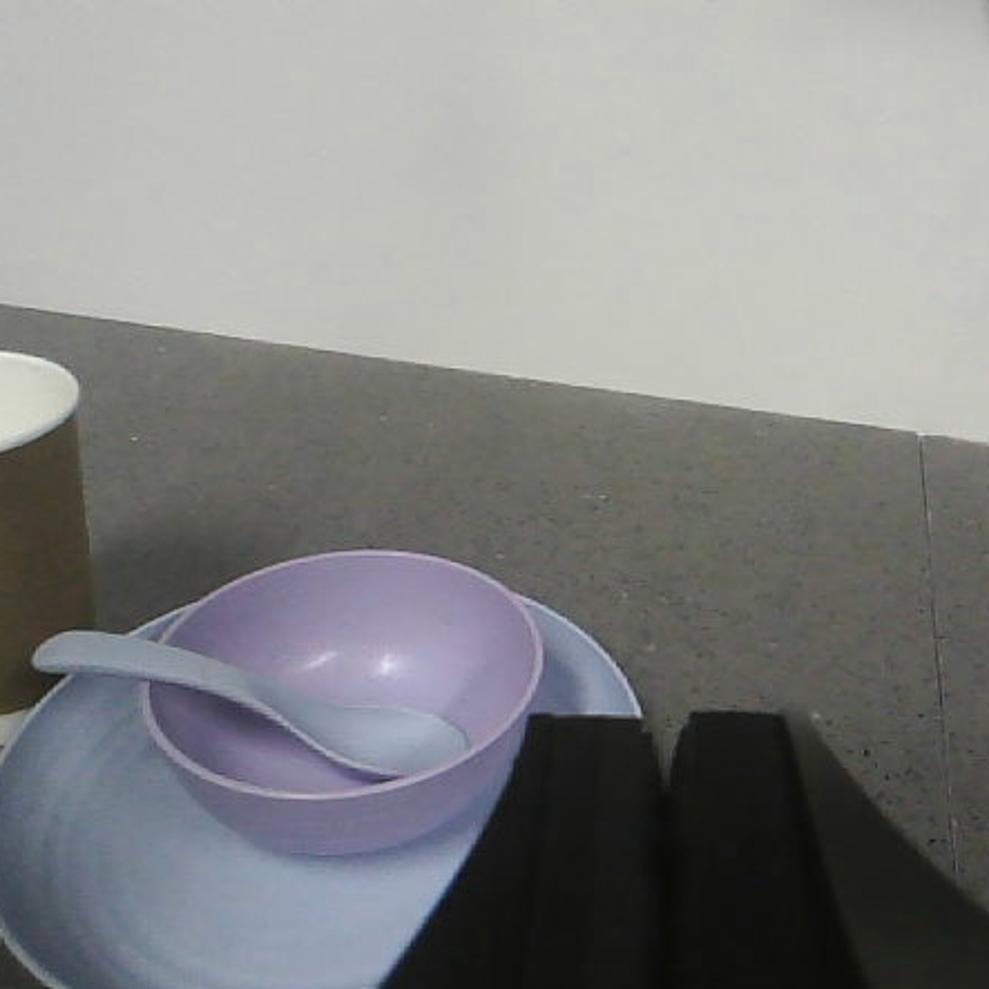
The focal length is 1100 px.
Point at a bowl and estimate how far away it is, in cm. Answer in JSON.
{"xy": [349, 626], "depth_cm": 44.1}
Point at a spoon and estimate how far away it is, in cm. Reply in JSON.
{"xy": [380, 742], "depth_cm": 41.8}
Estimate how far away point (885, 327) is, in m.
0.69
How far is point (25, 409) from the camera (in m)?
0.42
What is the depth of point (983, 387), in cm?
70.3
